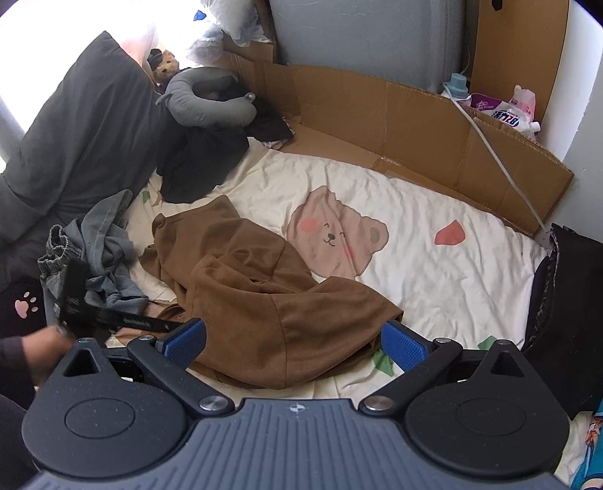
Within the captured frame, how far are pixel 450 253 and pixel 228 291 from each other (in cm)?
41.2

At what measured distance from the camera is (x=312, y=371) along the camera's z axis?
402mm

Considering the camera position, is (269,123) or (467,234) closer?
(467,234)

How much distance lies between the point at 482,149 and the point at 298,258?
1.402 ft

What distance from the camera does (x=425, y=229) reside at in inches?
20.60

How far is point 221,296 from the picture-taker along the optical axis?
17.02 inches

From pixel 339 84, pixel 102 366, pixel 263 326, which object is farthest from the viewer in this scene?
pixel 339 84

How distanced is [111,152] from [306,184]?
1.754 feet

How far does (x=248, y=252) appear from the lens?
1.605ft

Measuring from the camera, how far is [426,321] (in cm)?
43.7

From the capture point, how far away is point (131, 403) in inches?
1.94

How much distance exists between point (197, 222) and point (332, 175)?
32.3 centimetres

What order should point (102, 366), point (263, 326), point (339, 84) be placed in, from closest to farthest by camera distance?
point (102, 366), point (263, 326), point (339, 84)

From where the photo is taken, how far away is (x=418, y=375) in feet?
0.224

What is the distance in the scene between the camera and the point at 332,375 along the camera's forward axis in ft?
1.344

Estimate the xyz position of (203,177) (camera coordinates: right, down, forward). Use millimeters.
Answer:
(-242, -198, 639)

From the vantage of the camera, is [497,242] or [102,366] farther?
[497,242]

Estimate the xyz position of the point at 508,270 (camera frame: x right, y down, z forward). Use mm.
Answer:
(401, 24, 437)

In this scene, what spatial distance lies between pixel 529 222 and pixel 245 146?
0.704 meters

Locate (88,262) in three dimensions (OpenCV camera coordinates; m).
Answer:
(-0.479, 0.010, 0.494)

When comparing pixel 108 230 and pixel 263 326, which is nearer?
pixel 263 326

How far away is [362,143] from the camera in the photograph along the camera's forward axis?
686 millimetres

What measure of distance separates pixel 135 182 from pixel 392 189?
68.6cm
